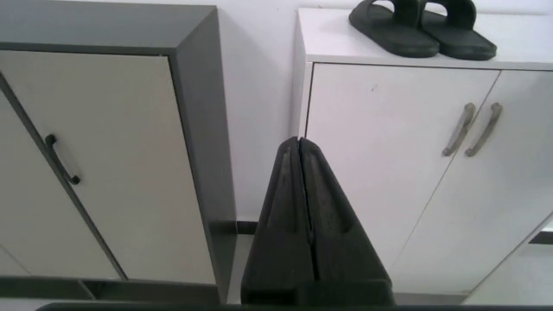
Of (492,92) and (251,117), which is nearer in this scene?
(492,92)

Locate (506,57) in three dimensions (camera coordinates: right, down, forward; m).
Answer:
(0.310, -0.136, 0.377)

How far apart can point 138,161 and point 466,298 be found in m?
0.947

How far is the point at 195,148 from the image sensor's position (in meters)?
0.481

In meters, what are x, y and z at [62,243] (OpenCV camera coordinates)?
(-0.497, 0.197, 0.659)

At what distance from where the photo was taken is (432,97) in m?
0.401

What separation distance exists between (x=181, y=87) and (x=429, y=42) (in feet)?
1.108

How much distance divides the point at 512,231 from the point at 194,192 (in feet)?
2.269

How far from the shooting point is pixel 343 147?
18.42 inches

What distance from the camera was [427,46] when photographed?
0.362 meters

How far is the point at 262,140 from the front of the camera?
0.803m

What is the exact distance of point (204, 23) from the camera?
1.637 feet

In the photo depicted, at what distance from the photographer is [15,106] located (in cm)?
42.4

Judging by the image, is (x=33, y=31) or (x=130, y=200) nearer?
(x=33, y=31)

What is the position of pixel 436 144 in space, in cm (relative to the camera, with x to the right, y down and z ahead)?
(26.2, -2.3, 45.9)

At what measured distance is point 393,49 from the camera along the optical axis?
0.371 metres

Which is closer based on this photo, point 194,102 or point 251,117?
point 194,102

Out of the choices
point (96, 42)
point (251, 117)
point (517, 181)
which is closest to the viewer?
point (96, 42)

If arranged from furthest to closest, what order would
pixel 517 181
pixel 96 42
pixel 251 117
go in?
pixel 251 117 > pixel 517 181 > pixel 96 42

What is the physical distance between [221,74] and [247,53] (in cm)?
7.7

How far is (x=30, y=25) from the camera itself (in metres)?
0.426

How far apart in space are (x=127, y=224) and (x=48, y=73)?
33.8cm

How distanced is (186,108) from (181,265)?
46.7 cm
